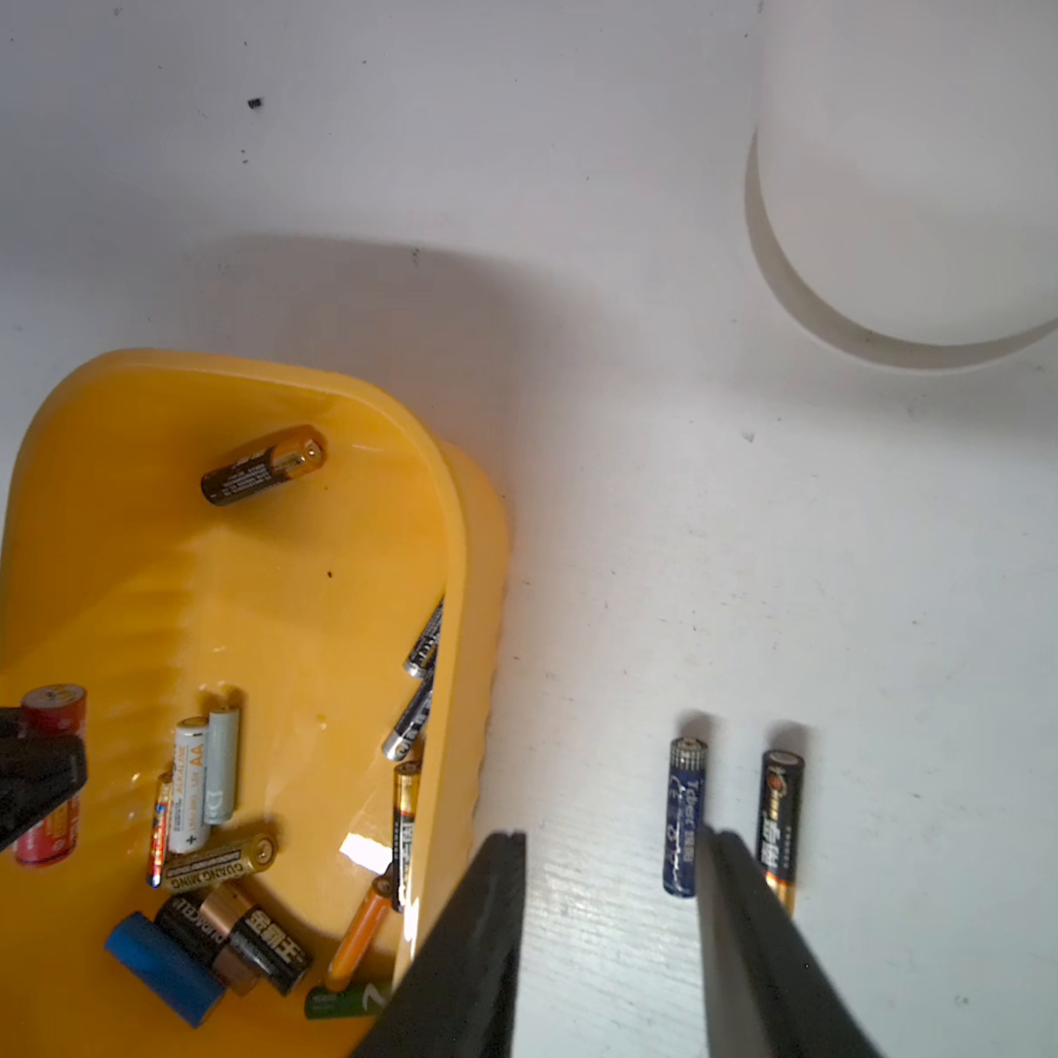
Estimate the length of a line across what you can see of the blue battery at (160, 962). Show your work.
True size ≈ 4.9 cm
Opposite edges: (118, 924), (211, 1009)
Size in the image = sqrt((211 - 118)^2 + (1009 - 924)^2) = 126 px
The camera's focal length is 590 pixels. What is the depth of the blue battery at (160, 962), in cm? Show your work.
Depth = focal length * true size / size in the image = 590 * 4.9 / 126 = 22.9 cm
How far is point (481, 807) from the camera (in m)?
0.229
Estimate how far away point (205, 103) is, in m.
0.260
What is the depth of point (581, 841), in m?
0.221
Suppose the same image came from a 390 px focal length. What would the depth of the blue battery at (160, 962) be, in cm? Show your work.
Depth = focal length * true size / size in the image = 390 * 4.9 / 126 = 15.2 cm
